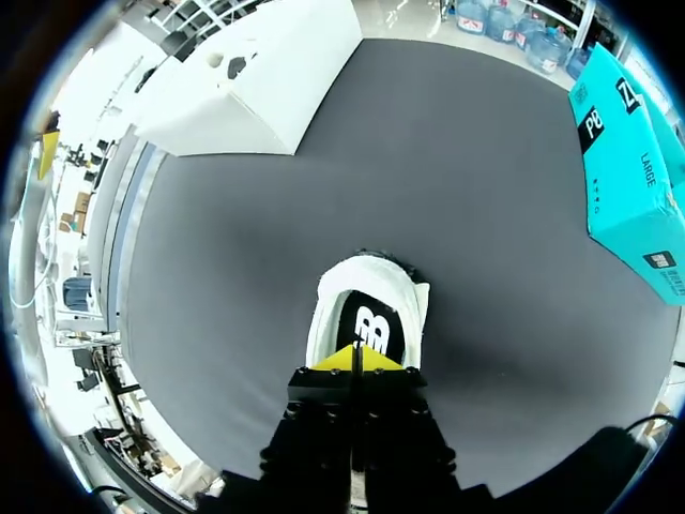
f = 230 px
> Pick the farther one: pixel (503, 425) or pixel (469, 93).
pixel (469, 93)
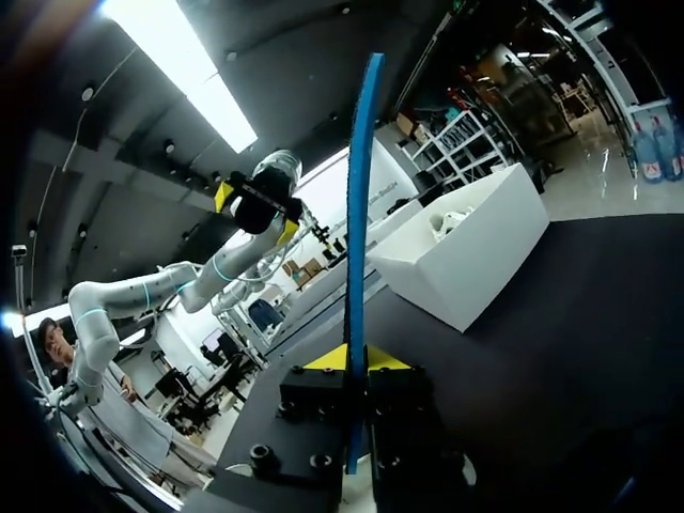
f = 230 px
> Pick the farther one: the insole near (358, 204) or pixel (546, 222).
pixel (546, 222)
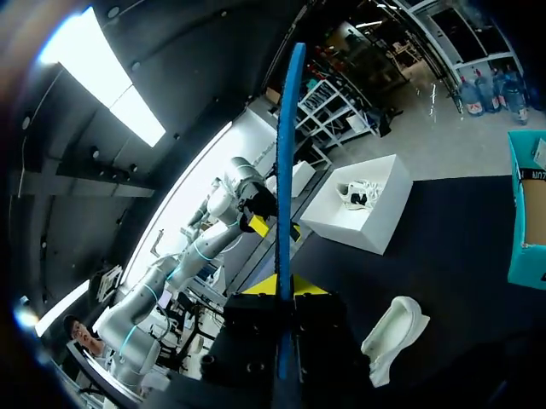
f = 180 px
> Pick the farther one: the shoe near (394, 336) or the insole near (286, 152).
shoe
